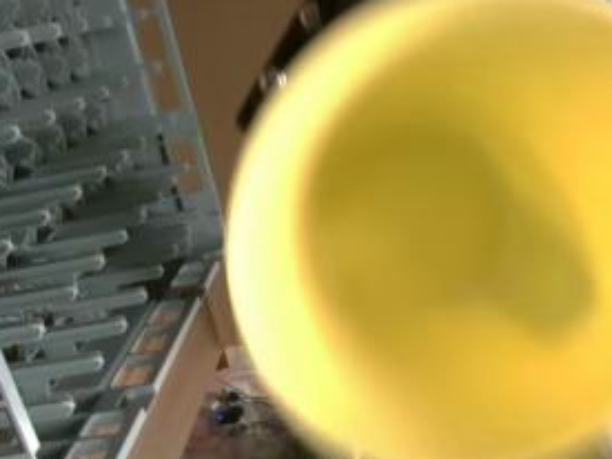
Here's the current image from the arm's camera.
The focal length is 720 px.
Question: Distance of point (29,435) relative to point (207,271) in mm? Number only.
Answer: 366

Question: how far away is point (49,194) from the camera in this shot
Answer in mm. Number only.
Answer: 493

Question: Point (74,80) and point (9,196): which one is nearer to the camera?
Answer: point (9,196)

